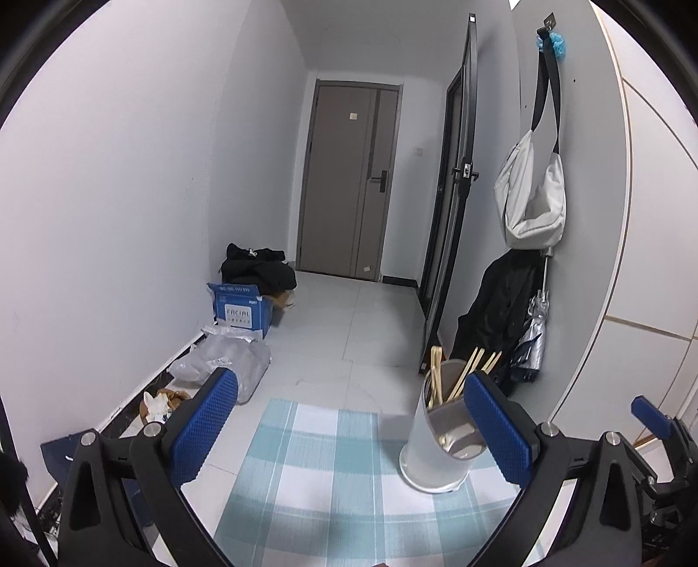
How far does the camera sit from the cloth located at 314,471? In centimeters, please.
33.2 centimeters

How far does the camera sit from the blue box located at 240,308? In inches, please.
52.3 inches

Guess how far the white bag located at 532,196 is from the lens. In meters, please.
0.528 meters

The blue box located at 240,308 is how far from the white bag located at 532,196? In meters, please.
1.337 meters

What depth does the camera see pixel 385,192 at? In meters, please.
2.371 meters

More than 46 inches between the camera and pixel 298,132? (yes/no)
yes

